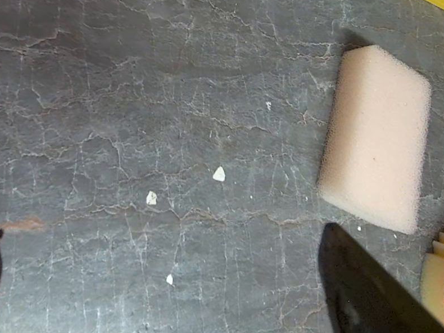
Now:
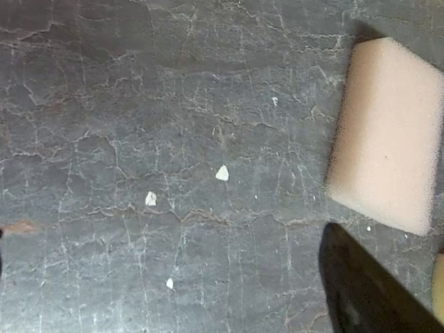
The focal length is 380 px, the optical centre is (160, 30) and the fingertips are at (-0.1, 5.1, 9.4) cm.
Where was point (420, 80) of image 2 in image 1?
[406, 86]
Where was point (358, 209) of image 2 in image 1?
[348, 210]
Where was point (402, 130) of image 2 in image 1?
[389, 134]
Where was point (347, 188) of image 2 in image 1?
[337, 189]
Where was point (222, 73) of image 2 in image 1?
[219, 79]
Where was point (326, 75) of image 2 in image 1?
[317, 81]
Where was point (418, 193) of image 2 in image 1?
[405, 193]
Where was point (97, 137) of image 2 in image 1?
[101, 139]
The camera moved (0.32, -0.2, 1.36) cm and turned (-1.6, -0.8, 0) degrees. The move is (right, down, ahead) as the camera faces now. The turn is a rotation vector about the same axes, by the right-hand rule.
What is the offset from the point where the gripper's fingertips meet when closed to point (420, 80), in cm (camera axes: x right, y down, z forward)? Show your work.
Match in image 1: (406, 86)
Lens distortion: small
Without the rotation = (406, 86) rotated by (1.6, 0.8, 0) degrees = (413, 76)
Shift in x = 413 - 420 = -7 px, too small to triangulate
Depth by eye ≈ 27.6 cm
Right of the camera ≈ 18.9 cm
Down from the camera ≈ 3.4 cm
From the fingertips = (right, down, depth) - fingertips = (18.9, 3.4, 27.6) - (-0.1, 5.1, 9.4) = (19.0, -1.7, 18.2) cm
Between the fingers? no
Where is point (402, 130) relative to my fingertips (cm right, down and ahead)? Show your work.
Match in image 1: (389, 134)
Lens distortion: small
Without the rotation = (389, 134) rotated by (1.6, 0.8, 0) degrees = (395, 124)
Shift in x = 395 - 402 = -7 px, too small to triangulate
Depth by eye ≈ 26.1 cm
Right of the camera ≈ 16.6 cm
Down from the camera ≈ 6.4 cm
From the fingertips = (right, down, depth) - fingertips = (16.6, 6.4, 26.1) - (-0.1, 5.1, 9.4) = (16.7, 1.3, 16.7) cm
Between the fingers? no
